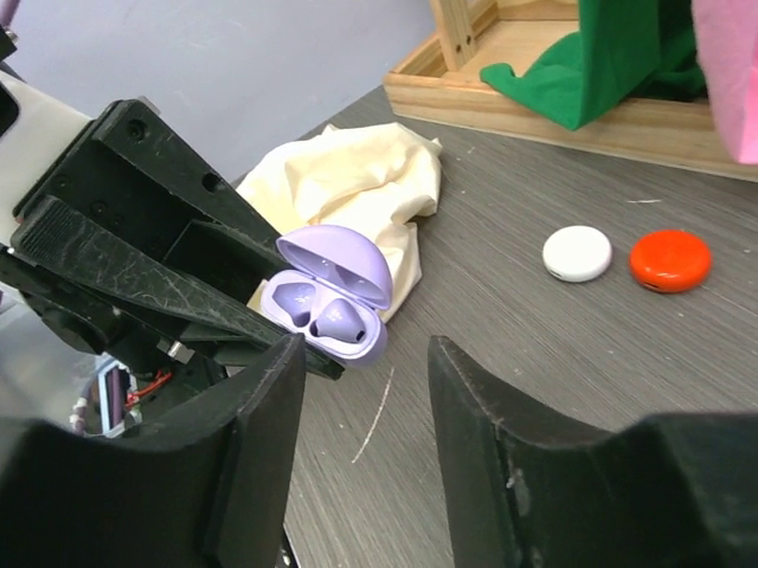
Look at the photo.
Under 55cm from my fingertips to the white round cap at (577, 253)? yes
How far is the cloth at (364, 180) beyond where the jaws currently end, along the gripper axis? approx. 28.0cm
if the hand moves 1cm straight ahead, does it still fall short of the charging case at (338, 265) yes
